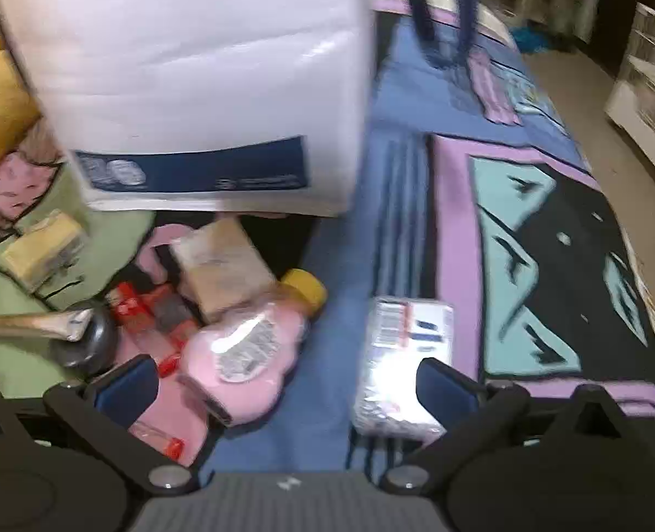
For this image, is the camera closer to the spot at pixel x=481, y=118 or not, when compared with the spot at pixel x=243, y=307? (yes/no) No
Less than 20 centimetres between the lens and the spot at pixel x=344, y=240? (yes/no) No
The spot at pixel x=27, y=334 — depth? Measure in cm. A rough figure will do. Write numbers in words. Twenty-five centimetres
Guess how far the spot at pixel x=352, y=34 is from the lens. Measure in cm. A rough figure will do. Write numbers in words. Twenty-two centimetres
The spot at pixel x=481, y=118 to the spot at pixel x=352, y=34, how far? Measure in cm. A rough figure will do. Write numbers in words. Twenty-five centimetres
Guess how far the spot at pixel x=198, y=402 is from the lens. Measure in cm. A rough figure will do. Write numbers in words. Twenty-five centimetres
